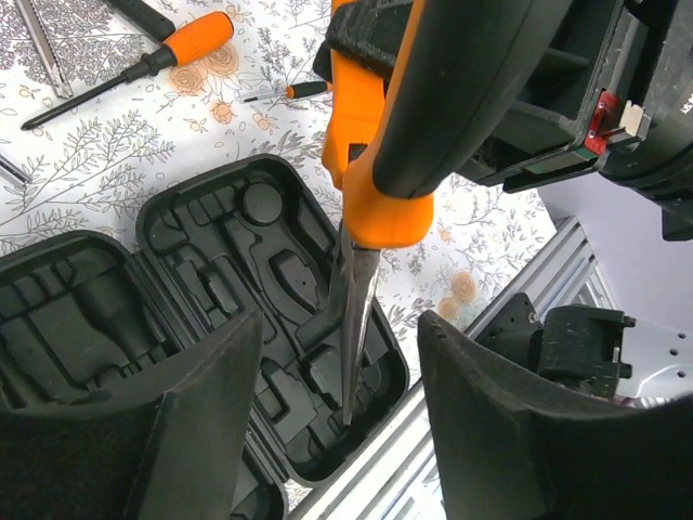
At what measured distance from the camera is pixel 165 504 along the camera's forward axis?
7.2cm

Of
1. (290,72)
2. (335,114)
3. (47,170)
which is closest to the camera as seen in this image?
(335,114)

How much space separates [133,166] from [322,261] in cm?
16.7

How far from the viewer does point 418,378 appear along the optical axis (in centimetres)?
43.6

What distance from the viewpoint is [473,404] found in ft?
0.271

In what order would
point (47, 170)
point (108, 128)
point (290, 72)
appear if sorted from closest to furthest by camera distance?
point (47, 170) < point (108, 128) < point (290, 72)

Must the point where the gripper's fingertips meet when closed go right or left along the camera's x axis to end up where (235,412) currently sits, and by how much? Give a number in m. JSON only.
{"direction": "left", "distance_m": 0.026}

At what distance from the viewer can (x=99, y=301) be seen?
11.03 inches

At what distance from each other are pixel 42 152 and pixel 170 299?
136 mm

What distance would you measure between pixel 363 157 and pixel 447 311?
41.0 cm

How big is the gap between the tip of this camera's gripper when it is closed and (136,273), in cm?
19.0

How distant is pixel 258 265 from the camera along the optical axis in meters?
0.348

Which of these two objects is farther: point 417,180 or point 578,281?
point 578,281

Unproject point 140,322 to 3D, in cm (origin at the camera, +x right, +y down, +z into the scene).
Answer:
(-14.3, 3.9, 28.7)

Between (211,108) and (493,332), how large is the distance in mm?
383

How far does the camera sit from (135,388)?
80mm

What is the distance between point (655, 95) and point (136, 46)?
0.362 metres

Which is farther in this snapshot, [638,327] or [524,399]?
[638,327]

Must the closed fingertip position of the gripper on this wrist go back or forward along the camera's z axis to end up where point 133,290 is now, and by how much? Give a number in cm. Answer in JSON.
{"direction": "forward", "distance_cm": 13.5}

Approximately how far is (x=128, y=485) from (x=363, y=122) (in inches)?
4.15

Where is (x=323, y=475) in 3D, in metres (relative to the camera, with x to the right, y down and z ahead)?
(-0.021, 0.167, 0.333)

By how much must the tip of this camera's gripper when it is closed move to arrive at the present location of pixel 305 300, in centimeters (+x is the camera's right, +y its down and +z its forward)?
(-3.3, 1.1, 21.0)

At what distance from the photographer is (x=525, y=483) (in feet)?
0.201

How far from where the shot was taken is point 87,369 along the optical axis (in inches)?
10.45

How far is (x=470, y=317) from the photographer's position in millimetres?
496

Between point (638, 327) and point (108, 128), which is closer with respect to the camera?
point (108, 128)

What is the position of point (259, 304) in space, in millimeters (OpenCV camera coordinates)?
(-74, 32, 345)
